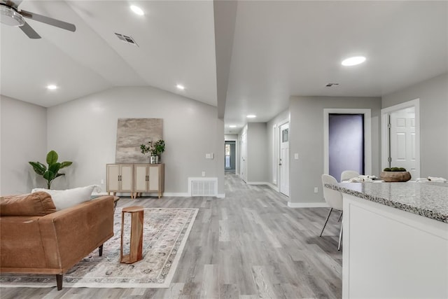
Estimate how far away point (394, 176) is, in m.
1.693
